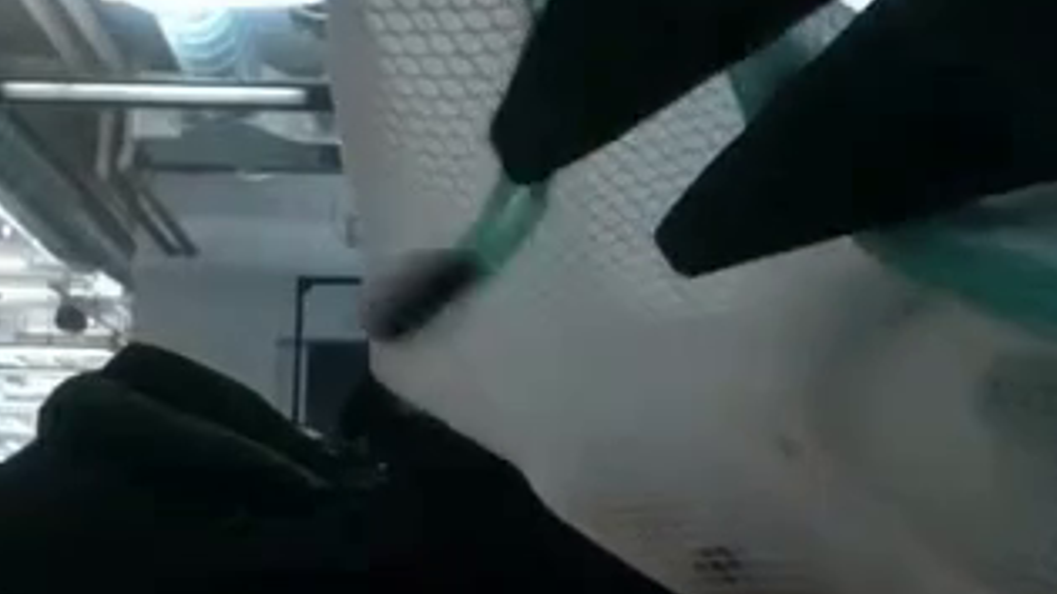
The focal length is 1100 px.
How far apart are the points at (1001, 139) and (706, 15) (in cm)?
5.9
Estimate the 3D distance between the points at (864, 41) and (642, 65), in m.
0.062
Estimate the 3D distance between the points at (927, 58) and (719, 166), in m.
0.035
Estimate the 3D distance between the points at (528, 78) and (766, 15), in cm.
3.9
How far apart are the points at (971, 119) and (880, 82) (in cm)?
1.7
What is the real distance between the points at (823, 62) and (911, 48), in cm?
1.4
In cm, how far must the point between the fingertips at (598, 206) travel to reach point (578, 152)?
2.4
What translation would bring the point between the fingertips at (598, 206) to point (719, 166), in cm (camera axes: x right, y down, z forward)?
2.2, -0.9, 0.8
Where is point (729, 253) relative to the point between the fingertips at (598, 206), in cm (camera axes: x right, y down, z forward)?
2.4, 0.6, 0.7
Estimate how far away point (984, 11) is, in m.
0.167
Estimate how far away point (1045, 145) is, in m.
0.160
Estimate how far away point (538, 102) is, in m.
0.158
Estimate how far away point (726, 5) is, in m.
0.129
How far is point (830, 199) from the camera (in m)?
0.174
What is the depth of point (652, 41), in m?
0.137
